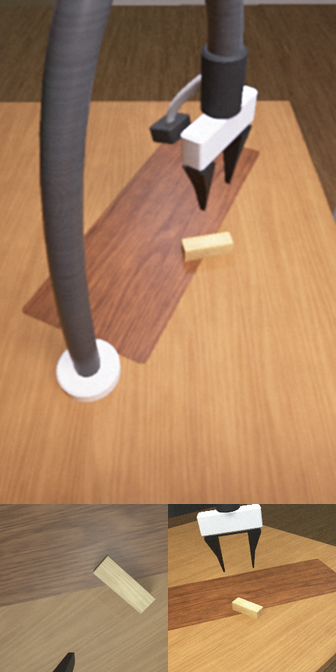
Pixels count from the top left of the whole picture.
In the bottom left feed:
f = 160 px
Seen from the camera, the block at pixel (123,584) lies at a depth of 21.1 cm.
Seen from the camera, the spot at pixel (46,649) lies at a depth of 28.4 cm.
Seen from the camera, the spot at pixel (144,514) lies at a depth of 21.0 cm.
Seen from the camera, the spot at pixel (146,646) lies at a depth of 26.3 cm.
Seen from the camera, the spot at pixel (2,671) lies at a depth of 30.5 cm.
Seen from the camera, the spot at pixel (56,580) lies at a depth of 24.9 cm.
